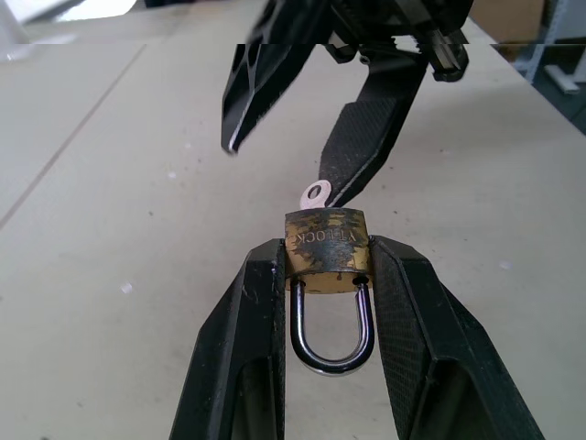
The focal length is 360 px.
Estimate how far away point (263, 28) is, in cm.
11.1
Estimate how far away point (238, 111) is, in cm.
11.3
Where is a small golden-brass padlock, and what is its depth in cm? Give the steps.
Pixel: (326, 238)
Endpoints: (328, 208), (328, 292)
Size in the image = 292 - 208 = 84 px
Actual size ~ 2.4 cm
Distance from the camera = focal length * actual size / size in the image = 360 * 2.4 / 84 = 10.3 cm
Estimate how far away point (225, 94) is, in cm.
12.1
